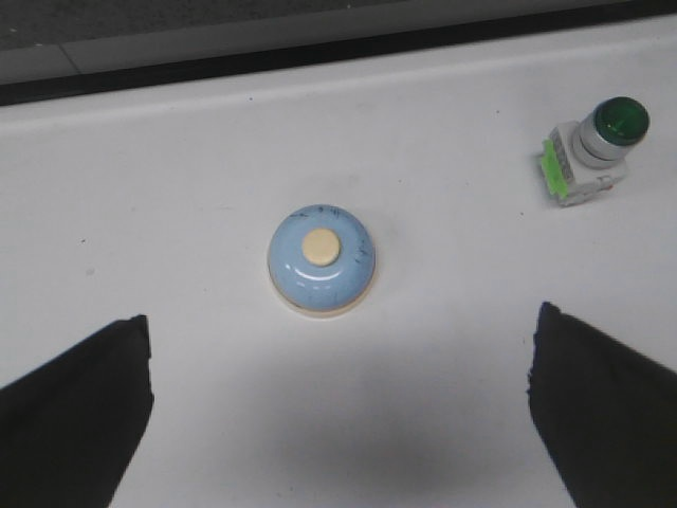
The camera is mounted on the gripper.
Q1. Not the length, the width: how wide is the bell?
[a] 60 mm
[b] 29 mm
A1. [a] 60 mm

